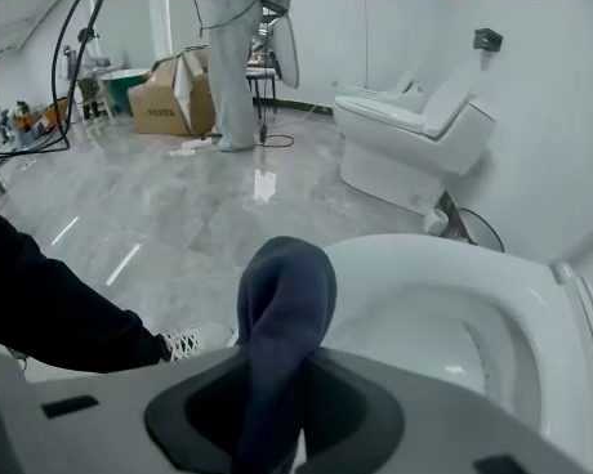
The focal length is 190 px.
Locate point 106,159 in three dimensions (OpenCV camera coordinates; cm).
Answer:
(-151.6, -66.6, 111.8)

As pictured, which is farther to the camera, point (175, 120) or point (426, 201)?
point (175, 120)

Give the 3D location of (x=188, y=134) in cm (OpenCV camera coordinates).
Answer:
(-84.5, -83.8, 134.4)

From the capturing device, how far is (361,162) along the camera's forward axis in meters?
0.983

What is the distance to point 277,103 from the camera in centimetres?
210.4

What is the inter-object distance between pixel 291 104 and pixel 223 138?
1362 mm

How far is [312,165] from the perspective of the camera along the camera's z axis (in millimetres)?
1186

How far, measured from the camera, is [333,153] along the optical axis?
1.343 meters

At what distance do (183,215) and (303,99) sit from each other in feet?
6.718

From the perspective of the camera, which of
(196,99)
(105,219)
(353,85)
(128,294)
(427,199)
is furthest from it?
(353,85)

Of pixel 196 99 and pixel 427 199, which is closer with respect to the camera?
pixel 427 199

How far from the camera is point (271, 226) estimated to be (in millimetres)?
801

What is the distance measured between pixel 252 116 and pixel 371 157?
0.750 m

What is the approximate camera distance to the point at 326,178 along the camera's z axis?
3.618 ft

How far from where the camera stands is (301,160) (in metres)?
1.216

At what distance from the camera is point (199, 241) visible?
2.294 ft

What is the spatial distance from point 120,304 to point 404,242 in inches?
30.68

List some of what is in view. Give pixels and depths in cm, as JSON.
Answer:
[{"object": "shoe", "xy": [188, 340], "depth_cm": 39.6}, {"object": "cloth", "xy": [284, 307], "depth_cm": 9.6}]
